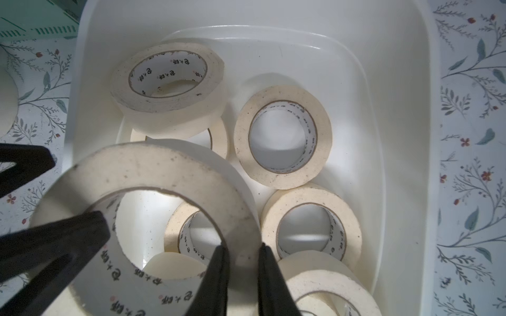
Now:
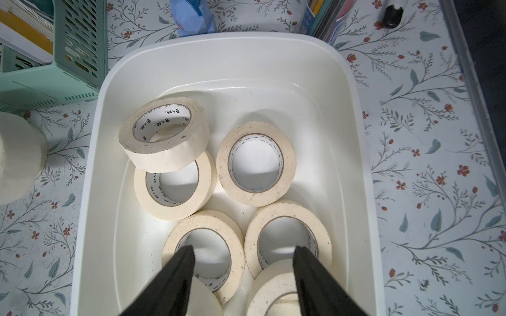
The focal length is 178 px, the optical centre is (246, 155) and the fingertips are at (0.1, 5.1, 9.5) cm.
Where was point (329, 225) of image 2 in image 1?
[359, 216]
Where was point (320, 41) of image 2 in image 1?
out of view
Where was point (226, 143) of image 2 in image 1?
[248, 109]
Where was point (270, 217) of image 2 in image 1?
[295, 203]
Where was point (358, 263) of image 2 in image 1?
[397, 263]
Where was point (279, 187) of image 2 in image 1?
[308, 169]
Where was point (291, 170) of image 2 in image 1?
[325, 150]
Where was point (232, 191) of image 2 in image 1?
[252, 169]
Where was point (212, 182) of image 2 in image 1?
[227, 157]
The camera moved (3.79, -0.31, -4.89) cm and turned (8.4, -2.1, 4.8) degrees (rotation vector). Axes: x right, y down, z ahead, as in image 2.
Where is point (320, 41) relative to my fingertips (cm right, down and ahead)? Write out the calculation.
Match in image 1: out of view, so can't triangulate
Depth by eye ≈ 24.0 cm
Right of the camera ≈ 10.1 cm
Down from the camera ≈ -14.4 cm
From the fingertips = (right, down, depth) − fingertips = (10.1, -14.4, 24.0) − (0.1, 5.1, 9.5) = (10.0, -19.5, 14.5) cm
Would the fingertips close on that exact spot? no
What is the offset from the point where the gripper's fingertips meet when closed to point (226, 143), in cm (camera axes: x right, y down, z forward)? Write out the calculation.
Match in image 1: (248, 109)
Lens distortion: small
With the camera's turn undone = (248, 109) rotated by (-8.4, 2.1, -4.8) degrees = (252, 136)
Parallax in x = 252 − 226 = 26 px
Pixels from centre = 252 − 246 = 6 px
Depth = (focal length × move right − pixels from centre × move ahead) ÷ parallax = (178 × 3.79 − 6 × (-4.89)) ÷ 26 = (674.62 − (-29.34)) ÷ 26 = 703.96 ÷ 26 = 27.1 cm
Right of the camera = (x − centre x) × depth ÷ focal length = (226 − 246) × 27.1 ÷ 178 = -3.0 cm
Down from the camera = (y − centre y) × depth ÷ focal length = (143 − 155) × 27.1 ÷ 178 = -1.8 cm
From the fingertips = (right, down, depth) − fingertips = (-3.0, -1.8, 27.1) − (0.1, 5.1, 9.5) = (-3.1, -6.9, 17.6) cm
Would the fingertips close on that exact spot? no
